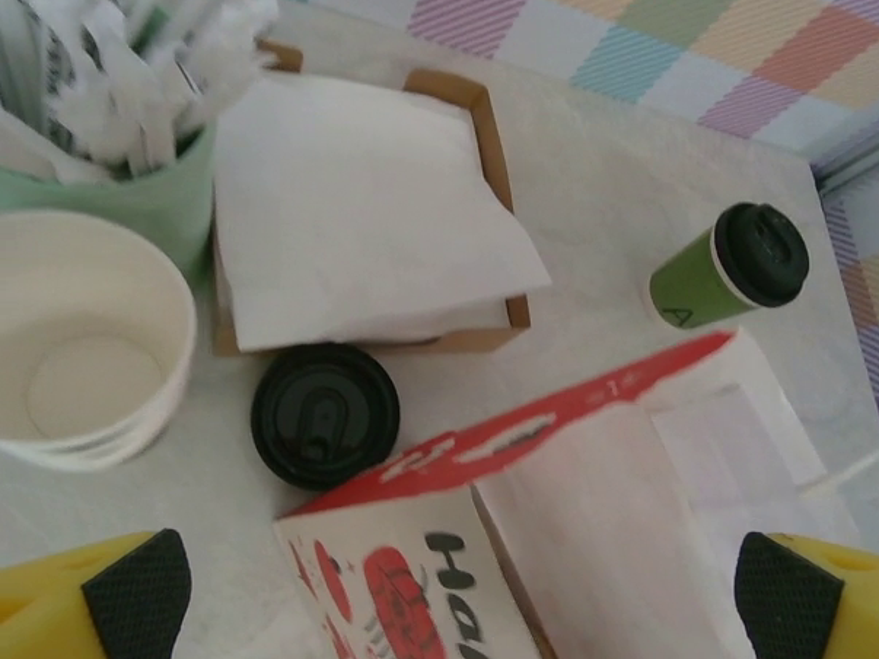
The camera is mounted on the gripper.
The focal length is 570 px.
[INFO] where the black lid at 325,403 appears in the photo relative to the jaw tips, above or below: Above
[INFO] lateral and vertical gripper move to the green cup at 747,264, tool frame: Right by 21.8 cm, down by 6.0 cm
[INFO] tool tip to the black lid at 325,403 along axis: 24.5 cm
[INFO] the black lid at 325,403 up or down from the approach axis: Down
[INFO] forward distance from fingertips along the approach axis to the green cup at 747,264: 34.6 cm
